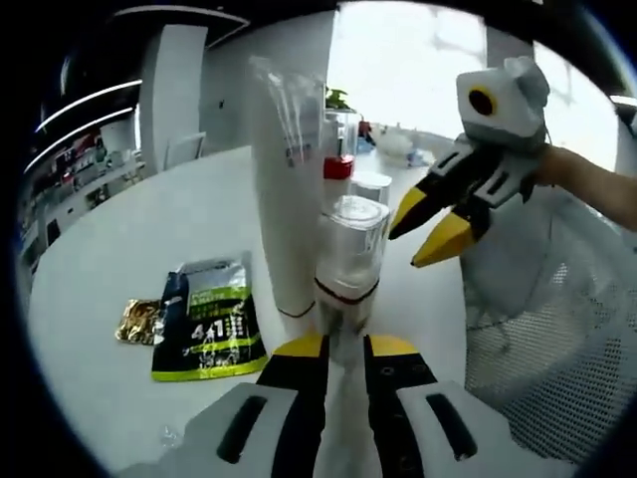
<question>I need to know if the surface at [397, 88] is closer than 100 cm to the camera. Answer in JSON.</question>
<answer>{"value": false}</answer>
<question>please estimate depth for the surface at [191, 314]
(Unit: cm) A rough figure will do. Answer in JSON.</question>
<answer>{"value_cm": 16}</answer>
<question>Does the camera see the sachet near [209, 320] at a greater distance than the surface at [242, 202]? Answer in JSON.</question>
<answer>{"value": false}</answer>
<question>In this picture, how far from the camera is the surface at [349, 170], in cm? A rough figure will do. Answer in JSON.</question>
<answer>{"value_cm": 14}</answer>
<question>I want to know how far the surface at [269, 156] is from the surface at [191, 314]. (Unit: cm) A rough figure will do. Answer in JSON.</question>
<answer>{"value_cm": 18}</answer>
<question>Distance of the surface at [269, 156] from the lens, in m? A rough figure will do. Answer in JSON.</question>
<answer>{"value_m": 0.08}</answer>
